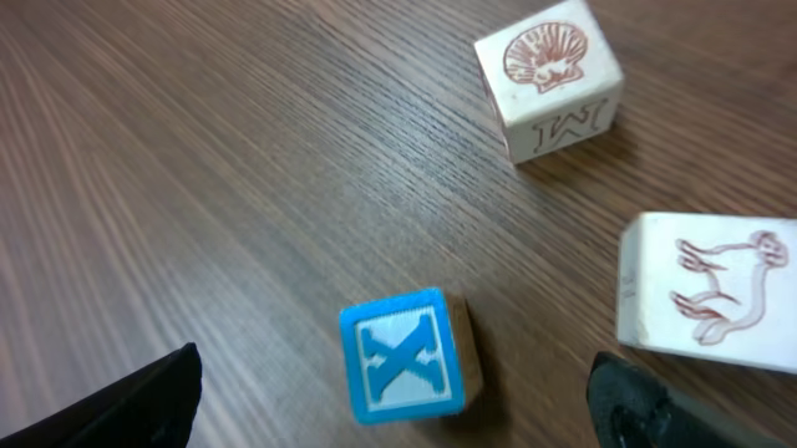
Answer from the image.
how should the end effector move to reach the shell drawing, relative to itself 39 millimetres right, 67 millimetres up and 43 millimetres forward
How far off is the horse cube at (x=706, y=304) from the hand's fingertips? 68 millimetres
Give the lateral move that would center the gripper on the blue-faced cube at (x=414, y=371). 5 millimetres right
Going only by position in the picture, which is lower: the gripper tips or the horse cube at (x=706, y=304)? the gripper tips
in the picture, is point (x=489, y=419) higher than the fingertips no
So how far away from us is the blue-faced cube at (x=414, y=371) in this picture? 100 millimetres
